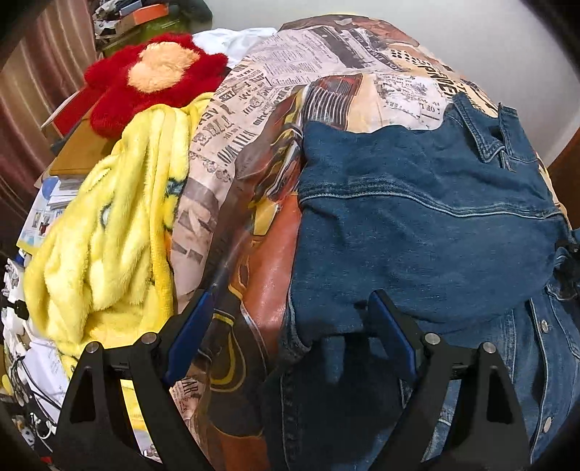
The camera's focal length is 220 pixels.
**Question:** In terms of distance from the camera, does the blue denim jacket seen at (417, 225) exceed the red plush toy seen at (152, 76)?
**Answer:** No.

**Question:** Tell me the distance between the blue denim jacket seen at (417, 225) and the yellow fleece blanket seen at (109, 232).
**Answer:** About 22.8 centimeters.

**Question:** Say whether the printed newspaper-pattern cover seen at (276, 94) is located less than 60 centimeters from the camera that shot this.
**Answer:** Yes.

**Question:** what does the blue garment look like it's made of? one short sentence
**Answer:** It looks like it's made of denim.

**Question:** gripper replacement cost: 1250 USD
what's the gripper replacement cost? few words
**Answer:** 1250 USD

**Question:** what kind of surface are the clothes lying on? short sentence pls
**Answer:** They are lying on a bed with a printed cover.

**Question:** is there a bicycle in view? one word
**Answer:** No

